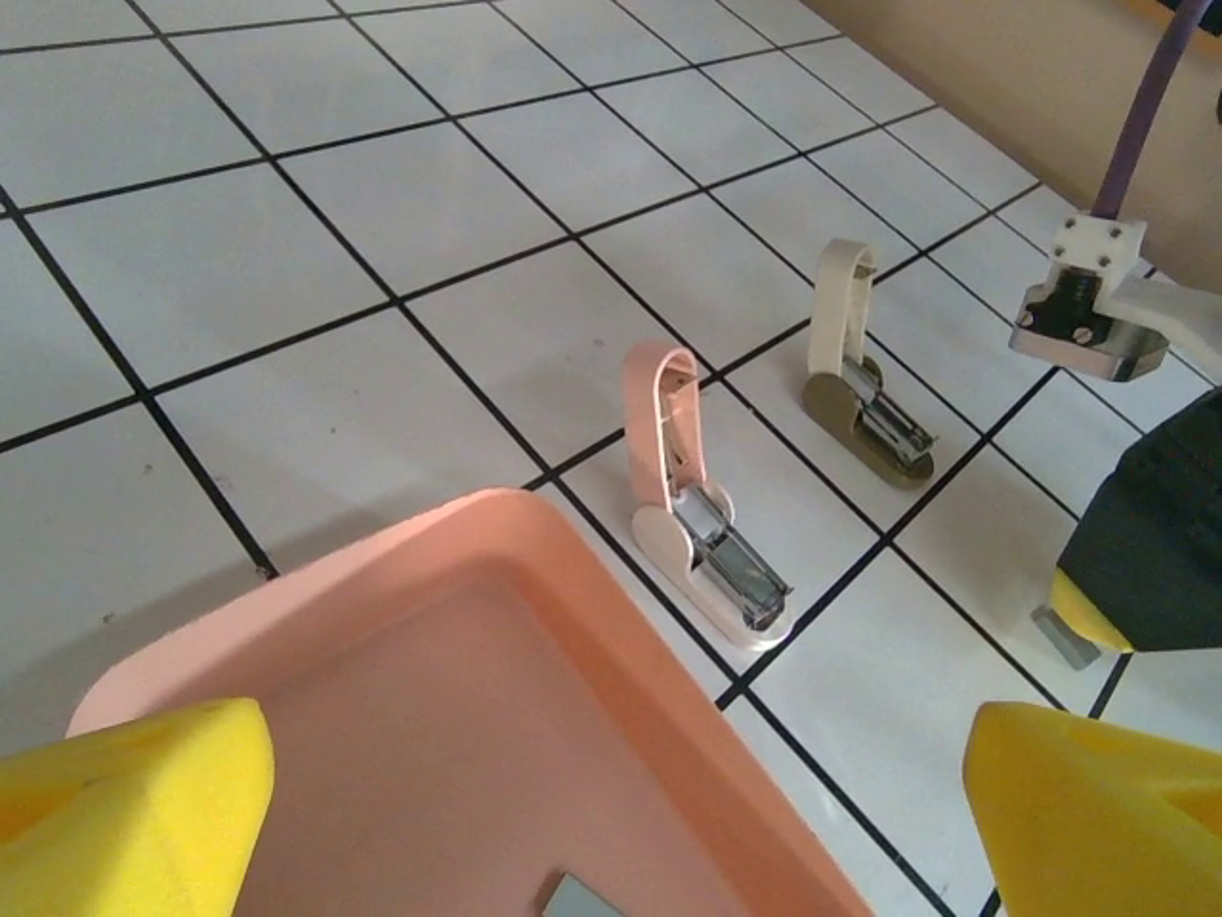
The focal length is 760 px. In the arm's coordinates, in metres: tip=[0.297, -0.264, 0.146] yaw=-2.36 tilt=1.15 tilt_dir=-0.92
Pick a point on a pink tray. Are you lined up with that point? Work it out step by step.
Pink tray: pixel (478, 669)
Going straight down, the gripper lands at: (466, 902)
Gap right in the image ≈ -0.004 m
Gap up in the image ≈ 0.063 m
Image right, in the arm's axes = (cos(yaw), sin(yaw)) = (cos(-2.36), sin(-2.36)) = (-0.710, -0.704)
Image up, in the arm's axes = (-sin(yaw), cos(yaw)) = (0.704, -0.710)
Move = gap right × image right + gap up × image up = -0.004 × (-0.710, -0.704) + 0.063 × (0.704, -0.710) = (0.047, -0.042) m
Target = tip + move = (0.297, -0.264) + (0.047, -0.042) = (0.344, -0.306) m
Distance to move = √(0.047² + (-0.042)²) = 0.063 m
Lined up (within 0.02 m)? 0.063 ≥ 0.02, so no
